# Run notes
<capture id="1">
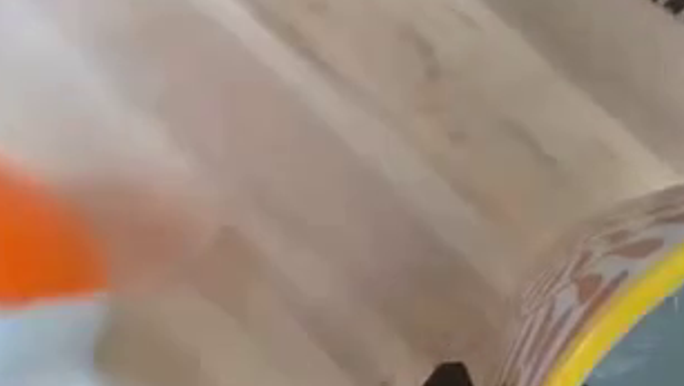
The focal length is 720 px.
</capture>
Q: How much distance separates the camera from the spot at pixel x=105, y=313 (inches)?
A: ~9.0 inches
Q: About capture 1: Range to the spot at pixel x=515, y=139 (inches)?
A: ~8.3 inches
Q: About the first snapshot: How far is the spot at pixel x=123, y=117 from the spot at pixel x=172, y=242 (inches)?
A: ~1.6 inches
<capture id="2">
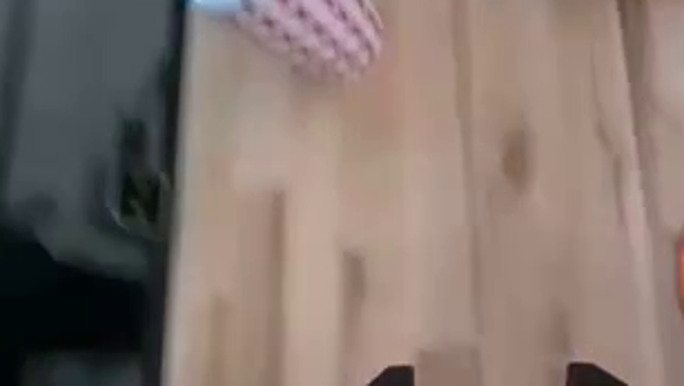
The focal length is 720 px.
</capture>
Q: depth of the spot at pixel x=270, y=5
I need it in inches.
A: ~15.9 inches
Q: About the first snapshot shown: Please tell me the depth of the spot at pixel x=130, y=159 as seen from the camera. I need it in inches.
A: ~9.1 inches
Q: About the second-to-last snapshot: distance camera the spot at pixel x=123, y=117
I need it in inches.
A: ~9.2 inches
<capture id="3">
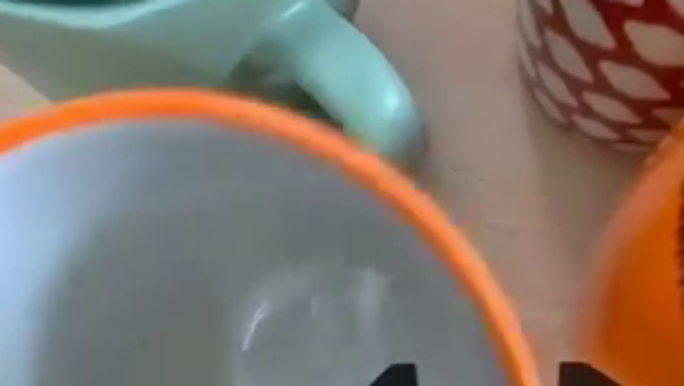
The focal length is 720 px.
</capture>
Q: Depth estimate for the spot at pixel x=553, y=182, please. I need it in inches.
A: ~7.9 inches
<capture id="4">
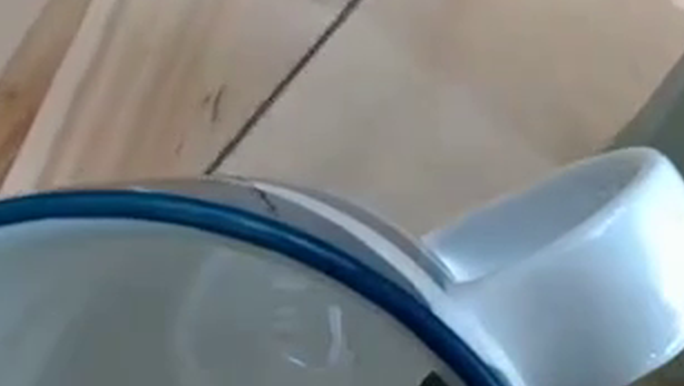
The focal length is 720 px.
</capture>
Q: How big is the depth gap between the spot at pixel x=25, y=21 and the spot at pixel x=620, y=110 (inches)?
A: ~1.6 inches
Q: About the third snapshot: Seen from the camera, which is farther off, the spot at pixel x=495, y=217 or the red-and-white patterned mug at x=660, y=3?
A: The spot at pixel x=495, y=217
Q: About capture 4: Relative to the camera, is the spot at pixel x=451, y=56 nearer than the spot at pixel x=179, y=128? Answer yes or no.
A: Yes
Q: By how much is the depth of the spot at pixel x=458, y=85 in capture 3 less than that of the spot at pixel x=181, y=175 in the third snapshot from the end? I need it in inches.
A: 12.9 inches
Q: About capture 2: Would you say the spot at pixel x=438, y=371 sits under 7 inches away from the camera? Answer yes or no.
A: No
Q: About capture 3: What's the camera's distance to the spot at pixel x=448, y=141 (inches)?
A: ~8.1 inches
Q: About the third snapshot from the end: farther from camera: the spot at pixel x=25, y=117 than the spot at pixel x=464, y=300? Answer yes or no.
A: Yes
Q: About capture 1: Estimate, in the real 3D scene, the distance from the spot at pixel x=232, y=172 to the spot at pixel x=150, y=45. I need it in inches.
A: ~1.8 inches
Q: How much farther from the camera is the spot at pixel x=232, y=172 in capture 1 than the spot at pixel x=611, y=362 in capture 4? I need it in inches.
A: 5.4 inches
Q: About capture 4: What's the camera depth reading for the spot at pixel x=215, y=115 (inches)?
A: ~10.0 inches
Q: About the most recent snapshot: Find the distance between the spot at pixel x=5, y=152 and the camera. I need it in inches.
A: ~9.6 inches
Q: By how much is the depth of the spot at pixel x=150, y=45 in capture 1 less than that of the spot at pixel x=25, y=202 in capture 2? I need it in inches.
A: 73.8 inches
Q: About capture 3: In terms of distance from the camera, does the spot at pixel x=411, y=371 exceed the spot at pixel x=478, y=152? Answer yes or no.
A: No
